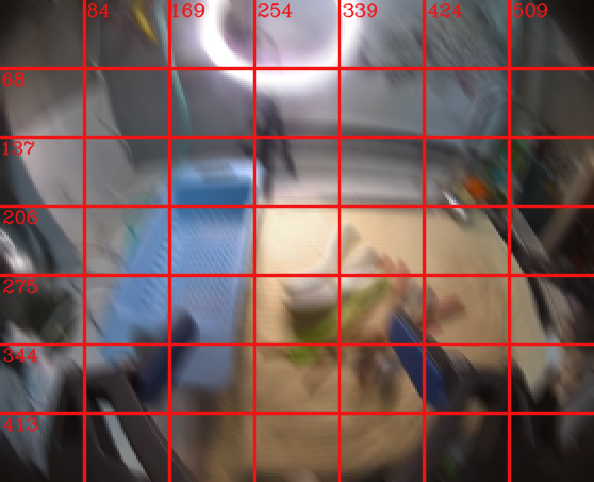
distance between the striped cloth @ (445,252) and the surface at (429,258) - 0.042 m
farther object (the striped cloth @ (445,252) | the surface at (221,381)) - the striped cloth @ (445,252)
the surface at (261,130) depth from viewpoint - 0.413 m
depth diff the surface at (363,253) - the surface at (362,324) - 0.051 m
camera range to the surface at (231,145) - 0.492 m
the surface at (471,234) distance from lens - 0.363 m
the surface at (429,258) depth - 0.328 m
